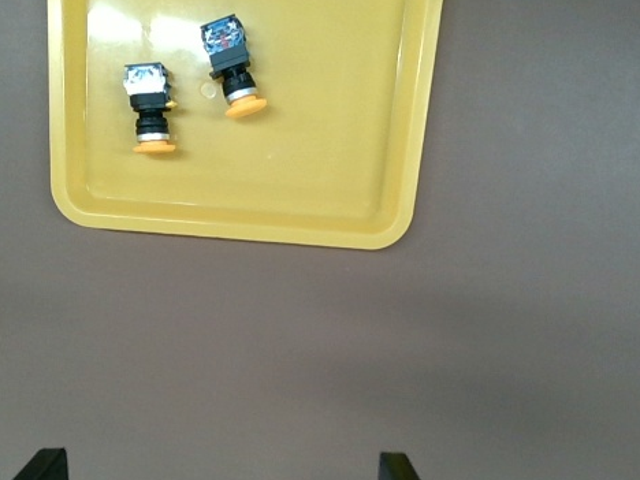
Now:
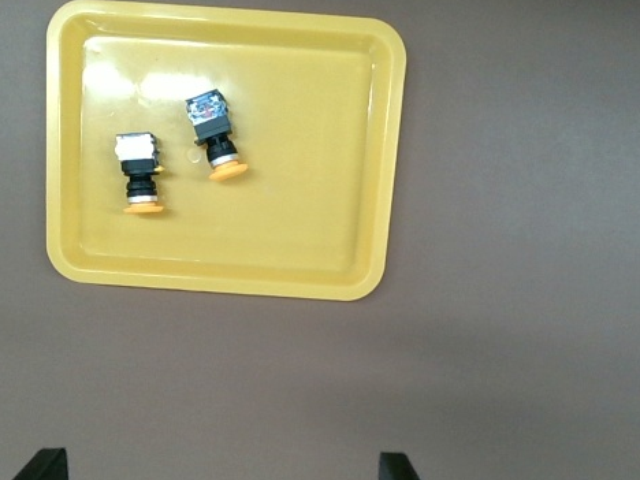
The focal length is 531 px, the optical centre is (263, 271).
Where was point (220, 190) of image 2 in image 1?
[237, 129]
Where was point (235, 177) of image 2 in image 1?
[253, 114]
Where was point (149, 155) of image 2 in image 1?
[160, 88]
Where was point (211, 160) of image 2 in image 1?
[227, 95]
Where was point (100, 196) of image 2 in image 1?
[108, 134]
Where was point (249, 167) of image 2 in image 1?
[268, 103]
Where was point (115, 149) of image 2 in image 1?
[123, 82]
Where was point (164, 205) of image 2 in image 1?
[177, 145]
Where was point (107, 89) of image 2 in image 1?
[114, 15]
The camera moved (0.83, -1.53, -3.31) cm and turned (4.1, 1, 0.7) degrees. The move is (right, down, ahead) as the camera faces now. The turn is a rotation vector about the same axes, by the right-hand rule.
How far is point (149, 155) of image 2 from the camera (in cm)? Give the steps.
Match in image 1: (160, 88)
Lens distortion: small
Corrected for the turn = (160, 88) rotated by (-4.1, -1, -0.7) degrees = (151, 130)
Parallax in y = 130 − 155 = -25 px
Pixels from centre = 130 − 271 = -141 px
Depth = (focal length × move down − pixels from centre × move ahead) ÷ parallax = (531 × (-1.53) − (-141) × (-3.31)) ÷ (-25) = (-812.43 − 466.71) ÷ (-25) = -1279.14 ÷ (-25) = 51.2 cm
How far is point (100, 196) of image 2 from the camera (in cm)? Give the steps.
Match in image 1: (108, 134)
Lens distortion: small
Corrected for the turn = (108, 134) rotated by (-4.1, -1, -0.7) degrees = (99, 175)
Parallax in y = 175 − 196 = -21 px
Pixels from centre = 175 − 271 = -96 px
Depth = (focal length × move down − pixels from centre × move ahead) ÷ parallax = (531 × (-1.53) − (-96) × (-3.31)) ÷ (-21) = (-812.43 − 317.76) ÷ (-21) = -1130.19 ÷ (-21) = 53.8 cm
